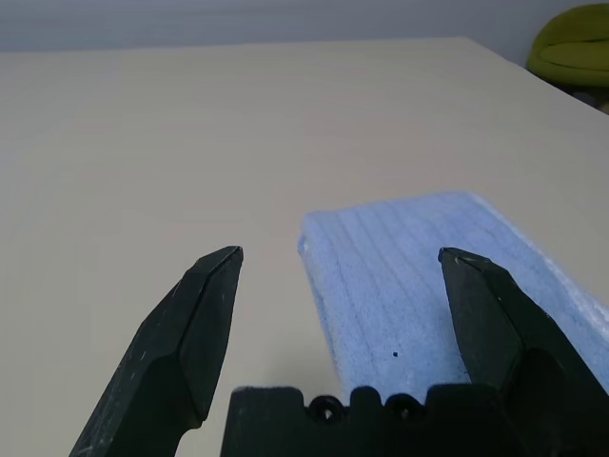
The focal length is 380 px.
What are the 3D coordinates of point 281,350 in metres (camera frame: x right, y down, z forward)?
(-0.010, 0.067, 0.207)

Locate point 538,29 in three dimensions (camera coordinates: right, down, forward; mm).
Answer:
(675, -567, 1061)

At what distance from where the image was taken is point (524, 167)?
0.37m

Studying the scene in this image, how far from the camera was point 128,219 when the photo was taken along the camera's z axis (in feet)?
1.04

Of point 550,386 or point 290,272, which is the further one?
point 290,272

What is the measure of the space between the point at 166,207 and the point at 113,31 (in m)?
0.75

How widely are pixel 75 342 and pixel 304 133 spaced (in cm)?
32.7

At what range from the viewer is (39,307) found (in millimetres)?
238

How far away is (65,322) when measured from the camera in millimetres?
228

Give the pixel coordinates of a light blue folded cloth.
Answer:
[428,296]

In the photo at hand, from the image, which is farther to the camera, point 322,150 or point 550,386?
point 322,150

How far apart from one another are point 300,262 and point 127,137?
32.2 cm

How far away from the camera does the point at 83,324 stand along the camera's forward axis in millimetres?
226

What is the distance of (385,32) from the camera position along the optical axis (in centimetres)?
93.9

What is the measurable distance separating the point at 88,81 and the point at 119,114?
237 millimetres

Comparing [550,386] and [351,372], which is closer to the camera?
[550,386]

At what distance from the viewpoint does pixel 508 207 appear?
0.31 metres

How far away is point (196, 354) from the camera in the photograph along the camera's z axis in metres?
0.08
